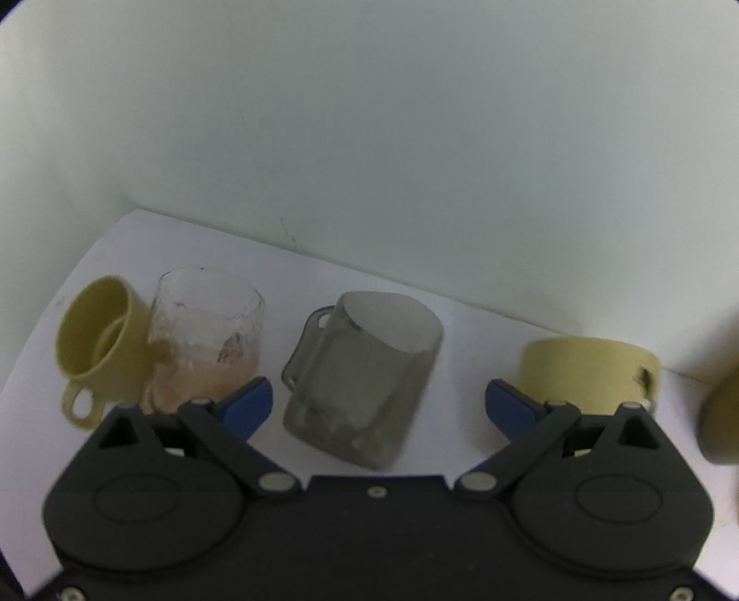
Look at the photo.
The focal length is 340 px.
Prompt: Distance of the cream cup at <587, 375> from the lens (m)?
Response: About 0.152 m.

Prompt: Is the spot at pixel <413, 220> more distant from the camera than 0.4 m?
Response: no

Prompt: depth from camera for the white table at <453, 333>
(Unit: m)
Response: About 0.258 m from the camera.

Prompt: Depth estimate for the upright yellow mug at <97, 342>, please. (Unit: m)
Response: Maybe 0.201 m.

